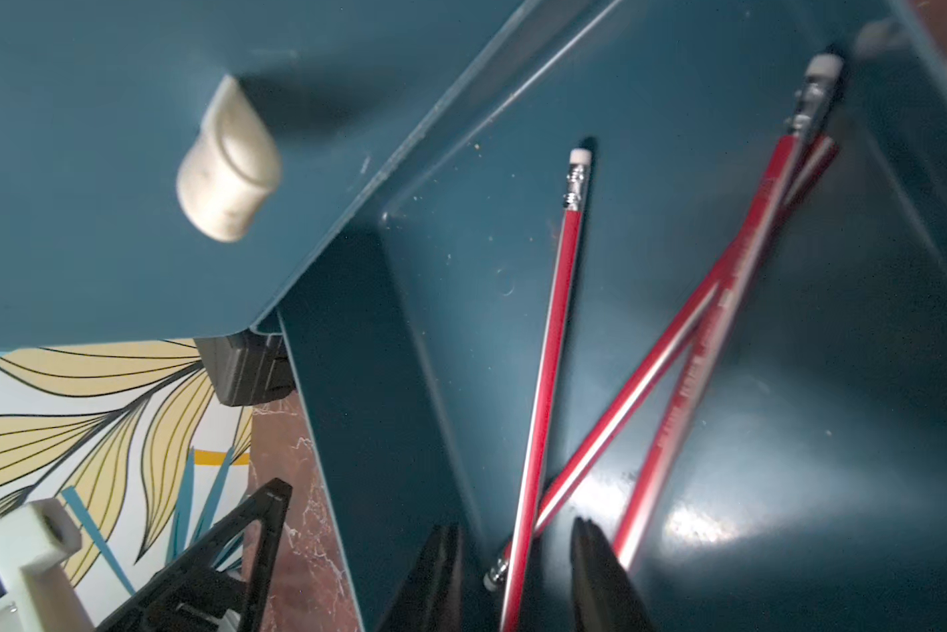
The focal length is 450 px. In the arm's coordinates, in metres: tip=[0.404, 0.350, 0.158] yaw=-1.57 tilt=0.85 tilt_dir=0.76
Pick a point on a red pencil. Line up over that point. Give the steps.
Red pencil: at (550, 339)
Going straight down, the gripper lands at: (632, 480)
Offset right in the picture ≈ -0.027 m
Offset up in the picture ≈ 0.041 m
Picture right, in the arm's axes = (cos(yaw), sin(yaw)) = (cos(-1.57), sin(-1.57)) = (0.001, -1.000)
Picture up, in the arm's axes = (-sin(yaw), cos(yaw)) = (1.000, 0.001)
Move = offset right × picture right + offset up × picture up = -0.027 × (0.001, -1.000) + 0.041 × (1.000, 0.001) = (0.041, 0.027) m
Target = tip + move = (0.404, 0.350) + (0.041, 0.027) = (0.445, 0.377) m
Distance to move = √(0.041² + 0.027²) = 0.049 m
Lined up to begin with (within 0.02 m)? 0.049 ≥ 0.02, so no
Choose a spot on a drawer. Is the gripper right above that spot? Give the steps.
Drawer: at (90, 67)
Going straight down, the gripper lands at: (632, 480)
Offset right in the picture ≈ -0.025 m
Offset up in the picture ≈ 0.076 m
Picture right, in the arm's axes = (cos(yaw), sin(yaw)) = (cos(-1.57), sin(-1.57)) = (0.001, -1.000)
Picture up, in the arm's axes = (-sin(yaw), cos(yaw)) = (1.000, 0.001)
Move = offset right × picture right + offset up × picture up = -0.025 × (0.001, -1.000) + 0.076 × (1.000, 0.001) = (0.076, 0.025) m
Target = tip + move = (0.404, 0.350) + (0.076, 0.025) = (0.480, 0.375) m
Distance to move = √(0.076² + 0.025²) = 0.080 m
Lined up (within 0.02 m)? 0.080 ≥ 0.02, so no
